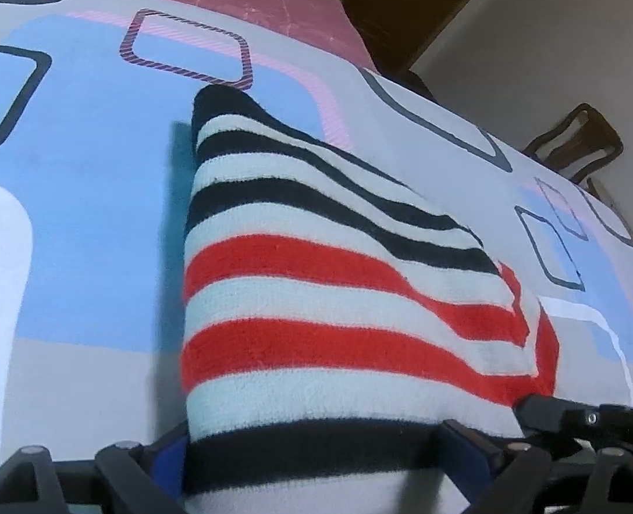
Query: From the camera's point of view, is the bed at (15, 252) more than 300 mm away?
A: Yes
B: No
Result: B: No
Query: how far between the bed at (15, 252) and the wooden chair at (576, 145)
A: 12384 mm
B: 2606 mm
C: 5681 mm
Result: B: 2606 mm
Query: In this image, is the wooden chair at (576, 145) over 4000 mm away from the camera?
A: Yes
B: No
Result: B: No
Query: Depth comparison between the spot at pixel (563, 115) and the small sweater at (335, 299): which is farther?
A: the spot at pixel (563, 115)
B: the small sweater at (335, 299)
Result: A: the spot at pixel (563, 115)
